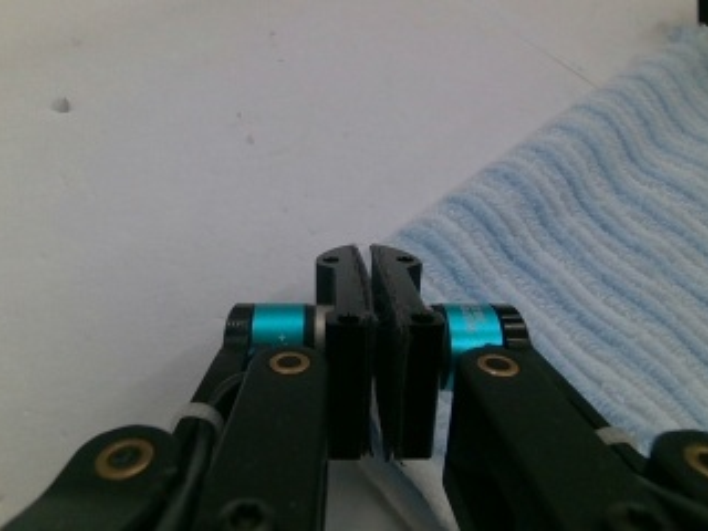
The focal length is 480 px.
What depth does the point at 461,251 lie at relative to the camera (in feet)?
0.43

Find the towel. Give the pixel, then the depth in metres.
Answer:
[611, 233], 0.160 metres

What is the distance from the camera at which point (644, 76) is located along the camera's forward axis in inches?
8.09

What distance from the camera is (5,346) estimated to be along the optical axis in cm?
10.1

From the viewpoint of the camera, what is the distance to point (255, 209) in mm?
138

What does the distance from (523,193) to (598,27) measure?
0.512ft

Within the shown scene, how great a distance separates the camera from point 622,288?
0.14 m

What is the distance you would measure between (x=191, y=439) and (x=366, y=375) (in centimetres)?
3.0

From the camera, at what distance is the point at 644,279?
0.14 meters

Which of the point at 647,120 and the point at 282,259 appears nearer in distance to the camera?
the point at 282,259

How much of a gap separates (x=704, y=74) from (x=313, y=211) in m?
0.19

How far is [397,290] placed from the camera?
0.285 feet

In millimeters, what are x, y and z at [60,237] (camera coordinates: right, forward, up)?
(-76, 118, 7)

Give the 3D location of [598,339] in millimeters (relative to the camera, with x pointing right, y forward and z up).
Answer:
(59, 122, -18)

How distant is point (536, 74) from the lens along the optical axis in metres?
0.21

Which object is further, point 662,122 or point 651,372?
point 662,122

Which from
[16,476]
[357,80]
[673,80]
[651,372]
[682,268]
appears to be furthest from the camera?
[673,80]
